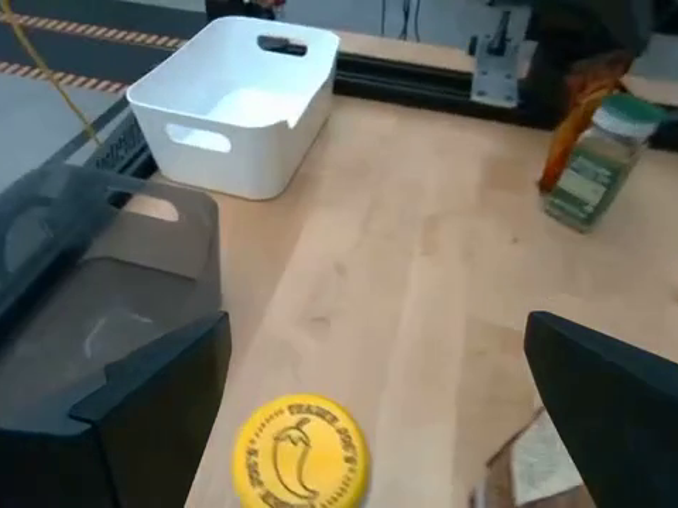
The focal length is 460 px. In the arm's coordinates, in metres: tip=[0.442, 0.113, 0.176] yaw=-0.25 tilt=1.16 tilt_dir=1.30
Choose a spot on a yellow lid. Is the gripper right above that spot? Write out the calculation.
Yellow lid: at (300, 452)
Where the gripper would land: (358, 458)
Error right in the image ≈ -0.020 m
Error up in the image ≈ 0.002 m
Image right, in the arm's axes = (cos(yaw), sin(yaw)) = (cos(-0.25), sin(-0.25)) = (0.969, -0.247)
Image up, in the arm's axes = (-sin(yaw), cos(yaw)) = (0.247, 0.969)
Move = error right × image right + error up × image up = -0.020 × (0.969, -0.247) + 0.002 × (0.247, 0.969) = (-0.019, 0.007) m
Target = tip + move = (0.442, 0.113) + (-0.019, 0.007) = (0.423, 0.120) m
Length of the move = √((-0.019)² + 0.007²) = 0.02025 m
Lined up (within 0.02 m)? 0.02025 ≥ 0.02, so no
